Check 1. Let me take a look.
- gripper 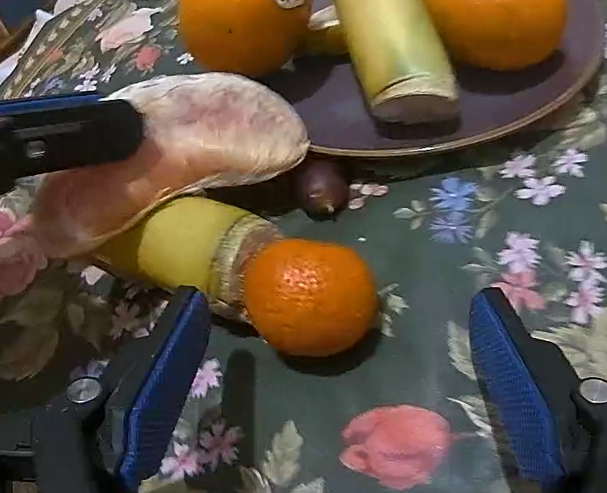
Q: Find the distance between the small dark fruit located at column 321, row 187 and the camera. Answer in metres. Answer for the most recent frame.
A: 0.17 m.
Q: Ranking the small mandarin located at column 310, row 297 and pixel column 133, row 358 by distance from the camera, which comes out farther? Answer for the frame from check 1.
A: The small mandarin located at column 310, row 297.
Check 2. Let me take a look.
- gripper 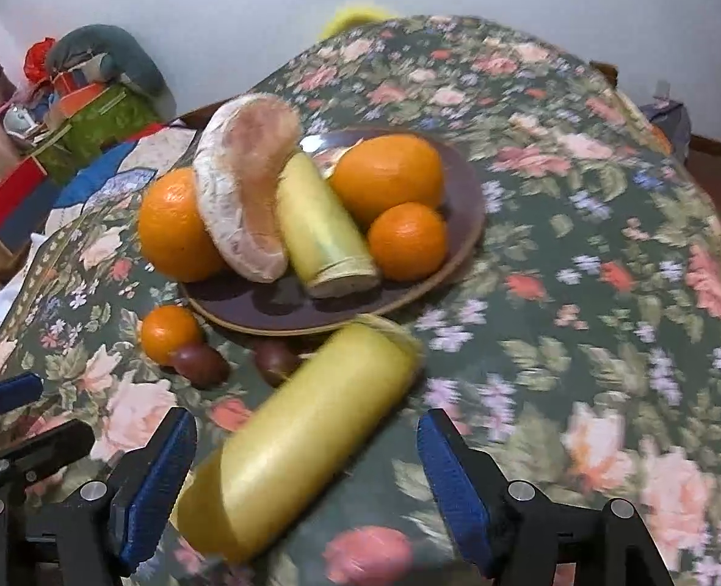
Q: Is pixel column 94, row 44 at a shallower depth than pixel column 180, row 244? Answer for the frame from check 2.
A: No.
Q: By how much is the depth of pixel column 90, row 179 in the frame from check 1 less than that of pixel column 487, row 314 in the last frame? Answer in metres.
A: 0.03 m.
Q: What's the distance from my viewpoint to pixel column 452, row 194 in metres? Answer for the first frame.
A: 0.16 m.
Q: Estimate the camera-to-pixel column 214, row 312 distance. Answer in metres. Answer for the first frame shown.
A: 0.15 m.
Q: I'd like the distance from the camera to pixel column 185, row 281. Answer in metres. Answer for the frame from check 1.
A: 0.14 m.
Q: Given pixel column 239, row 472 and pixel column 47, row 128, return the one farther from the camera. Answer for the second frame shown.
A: Pixel column 47, row 128.
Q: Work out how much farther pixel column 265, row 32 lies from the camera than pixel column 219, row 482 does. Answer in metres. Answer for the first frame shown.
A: 0.06 m.
